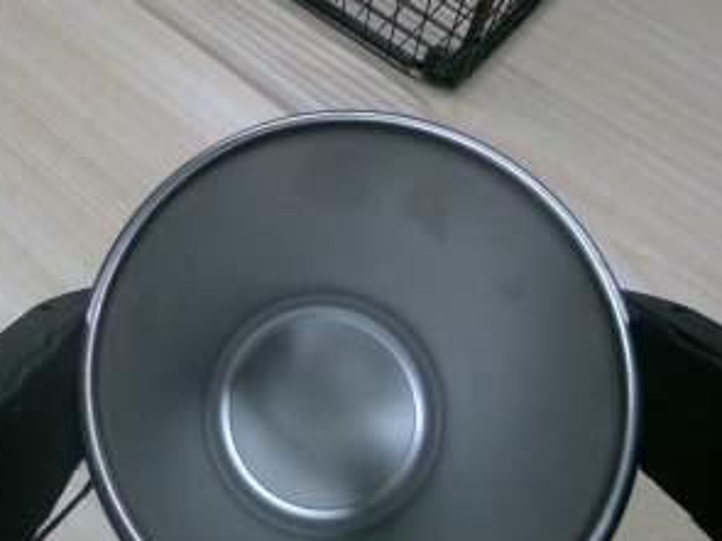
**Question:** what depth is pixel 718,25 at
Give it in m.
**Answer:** Approximately 0.273m.

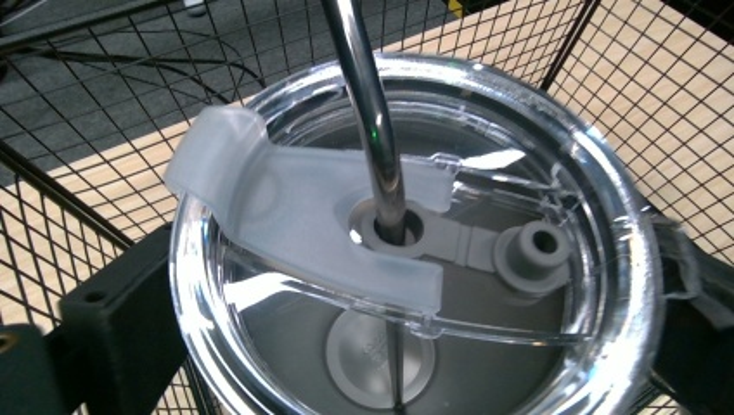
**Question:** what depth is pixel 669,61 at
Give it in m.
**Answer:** Approximately 0.361m.

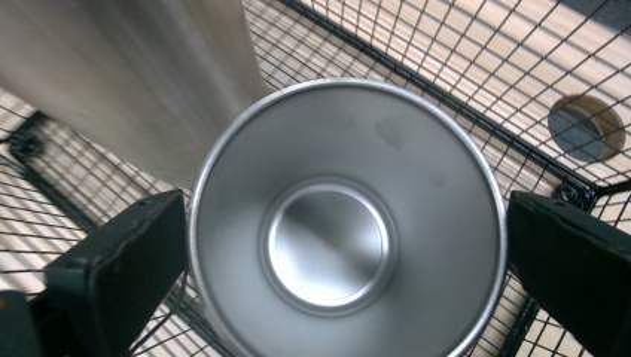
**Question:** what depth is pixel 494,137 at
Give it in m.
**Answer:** Approximately 0.211m.

